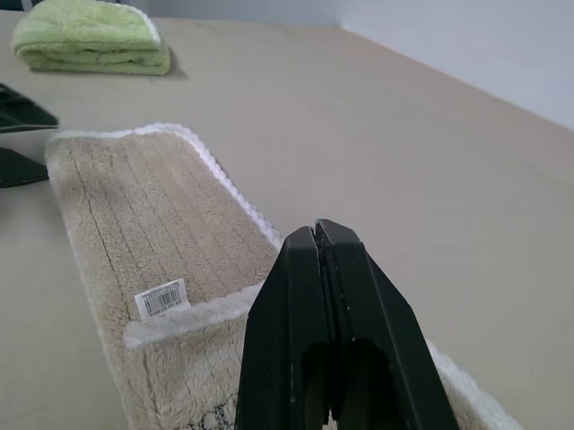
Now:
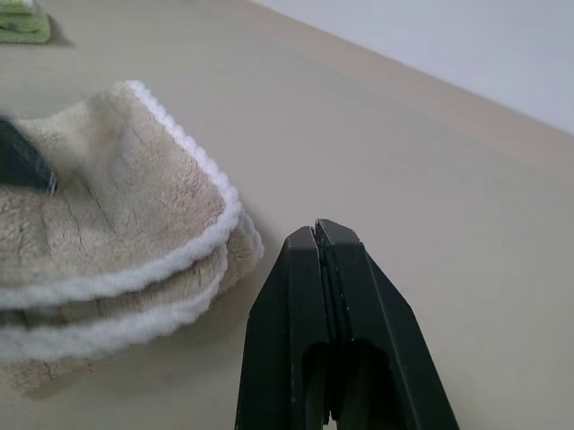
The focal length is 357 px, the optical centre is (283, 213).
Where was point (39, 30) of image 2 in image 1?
[161, 64]
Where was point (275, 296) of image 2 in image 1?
on the gripper
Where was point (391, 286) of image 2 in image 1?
on the gripper
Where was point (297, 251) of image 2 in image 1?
on the gripper
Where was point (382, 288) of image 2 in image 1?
on the gripper
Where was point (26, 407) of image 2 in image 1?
out of view
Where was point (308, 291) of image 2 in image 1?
on the gripper
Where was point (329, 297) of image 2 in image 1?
on the gripper
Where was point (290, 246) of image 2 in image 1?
on the gripper
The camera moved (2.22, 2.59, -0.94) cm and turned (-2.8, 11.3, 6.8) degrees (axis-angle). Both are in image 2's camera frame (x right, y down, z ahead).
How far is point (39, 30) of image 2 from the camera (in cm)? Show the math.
In image 1: (161, 64)
Lens distortion: small
With the camera's turn undone = (161, 64) rotated by (2.8, -11.3, -6.8) degrees = (51, 49)
Shift in y = 49 - 30 = 19 px
Pixels from centre = 49 - 213 = -164 px
Depth = (focal length * move down - pixels from centre * move ahead) / shift = (357 * 2.59 - (-164) * (-0.94)) / 19 = (924.63 - 154.16) / 19 = 770.47 / 19 = 40.6 cm
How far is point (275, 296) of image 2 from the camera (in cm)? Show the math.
In image 1: it moves with the camera, so can't triangulate
Depth by eye ~ 6.8 cm
